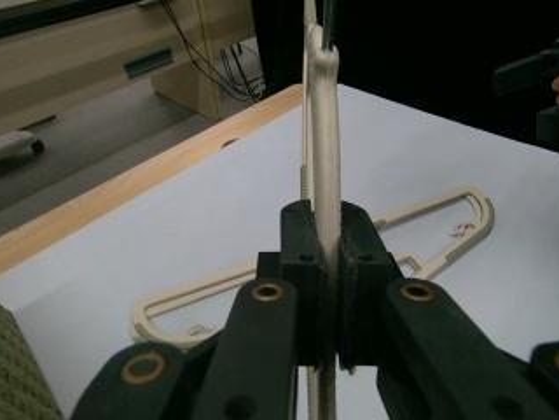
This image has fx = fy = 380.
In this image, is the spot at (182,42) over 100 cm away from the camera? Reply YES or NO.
YES.
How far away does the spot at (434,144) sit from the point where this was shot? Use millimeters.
It's roughly 552 mm from the lens.
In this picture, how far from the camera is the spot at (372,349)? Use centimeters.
I'd estimate 8 cm.
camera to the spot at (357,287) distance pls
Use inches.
Looks like 3 in.
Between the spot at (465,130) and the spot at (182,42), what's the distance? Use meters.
Close to 1.35 m.
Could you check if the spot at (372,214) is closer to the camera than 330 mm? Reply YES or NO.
NO.
